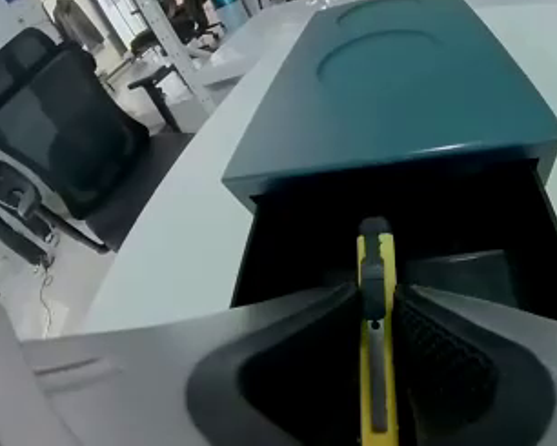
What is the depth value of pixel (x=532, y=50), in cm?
Depth: 15.0 cm.
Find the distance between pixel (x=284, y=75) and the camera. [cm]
Roughly 16.9 cm from the viewpoint.
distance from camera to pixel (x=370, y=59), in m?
0.138 m or so.
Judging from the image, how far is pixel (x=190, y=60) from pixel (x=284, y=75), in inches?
About 31.6 in apart.
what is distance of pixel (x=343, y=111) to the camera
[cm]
Roughly 12.2 cm.
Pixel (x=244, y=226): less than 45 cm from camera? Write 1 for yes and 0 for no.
1
